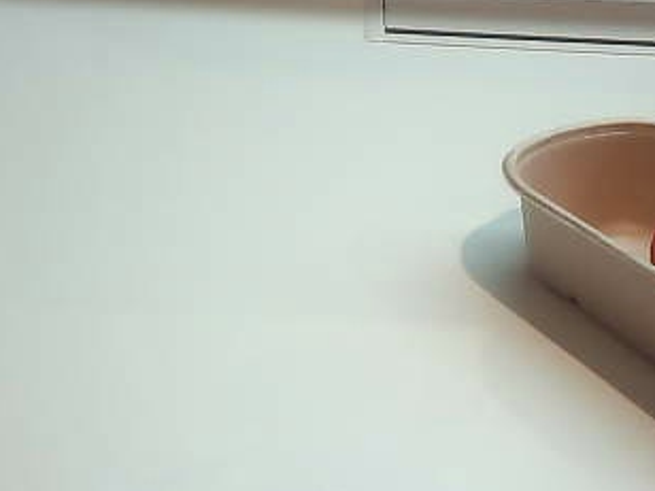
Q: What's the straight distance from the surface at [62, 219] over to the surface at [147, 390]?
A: around 12.9 cm
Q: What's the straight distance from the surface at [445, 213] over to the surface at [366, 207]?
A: around 3.8 cm
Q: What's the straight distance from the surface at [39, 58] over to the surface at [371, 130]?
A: around 22.0 cm
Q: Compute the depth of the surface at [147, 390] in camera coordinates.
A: around 34.9 cm
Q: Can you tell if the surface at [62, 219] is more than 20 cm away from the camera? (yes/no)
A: yes
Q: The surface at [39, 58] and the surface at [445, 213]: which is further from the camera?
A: the surface at [39, 58]
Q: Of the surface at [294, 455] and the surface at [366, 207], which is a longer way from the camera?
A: the surface at [366, 207]
